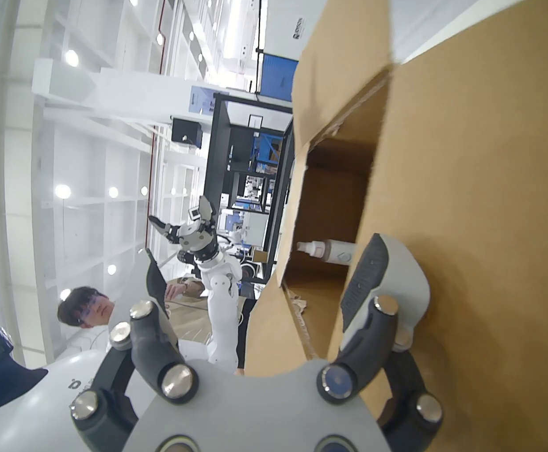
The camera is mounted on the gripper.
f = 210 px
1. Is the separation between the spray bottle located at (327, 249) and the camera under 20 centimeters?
No.
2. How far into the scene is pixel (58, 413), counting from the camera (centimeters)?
28.9 centimeters.
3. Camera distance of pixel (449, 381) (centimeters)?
8.5 centimeters.
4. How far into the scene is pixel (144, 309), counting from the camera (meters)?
0.074 meters.
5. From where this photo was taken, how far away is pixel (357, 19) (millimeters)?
167 millimeters.
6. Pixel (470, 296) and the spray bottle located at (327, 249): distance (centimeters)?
27.7 centimeters.
